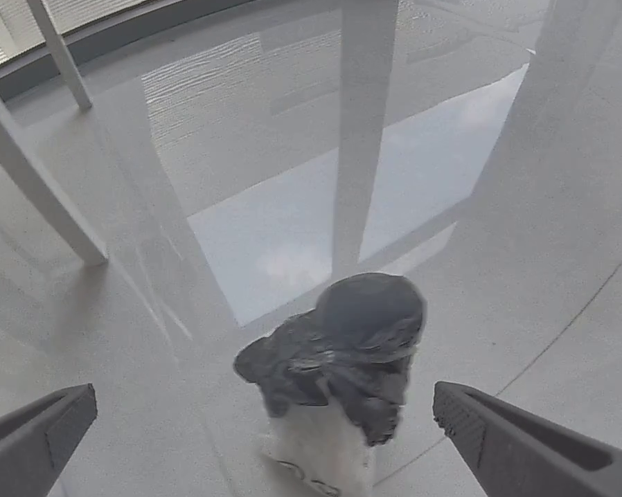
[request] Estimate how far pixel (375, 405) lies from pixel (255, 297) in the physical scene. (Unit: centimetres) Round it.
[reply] 21 centimetres
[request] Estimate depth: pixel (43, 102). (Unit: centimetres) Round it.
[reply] 57 centimetres
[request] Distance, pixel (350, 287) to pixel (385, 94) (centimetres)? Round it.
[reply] 45 centimetres
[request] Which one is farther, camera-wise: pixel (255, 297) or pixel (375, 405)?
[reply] Pixel (255, 297)
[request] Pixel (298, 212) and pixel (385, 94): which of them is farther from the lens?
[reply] Pixel (385, 94)
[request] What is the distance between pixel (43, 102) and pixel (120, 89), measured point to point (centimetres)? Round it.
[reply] 19 centimetres
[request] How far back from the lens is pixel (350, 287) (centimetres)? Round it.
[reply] 18 centimetres
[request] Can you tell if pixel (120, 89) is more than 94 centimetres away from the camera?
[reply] No
